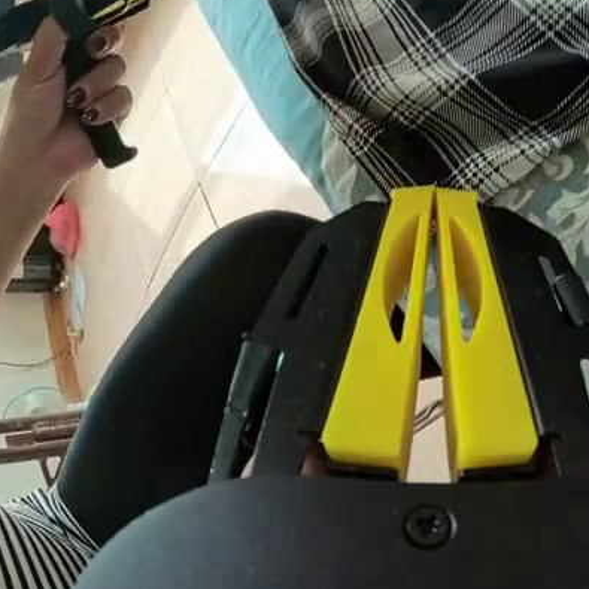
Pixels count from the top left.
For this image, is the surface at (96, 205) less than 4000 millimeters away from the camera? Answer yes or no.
Yes
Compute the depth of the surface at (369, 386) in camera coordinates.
73 millimeters
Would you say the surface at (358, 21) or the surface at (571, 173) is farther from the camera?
The surface at (358, 21)
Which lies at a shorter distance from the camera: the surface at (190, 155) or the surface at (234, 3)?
The surface at (234, 3)
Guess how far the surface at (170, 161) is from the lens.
1887 millimeters
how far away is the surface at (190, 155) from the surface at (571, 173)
1755 millimeters
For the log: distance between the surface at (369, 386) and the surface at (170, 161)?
2002 millimeters
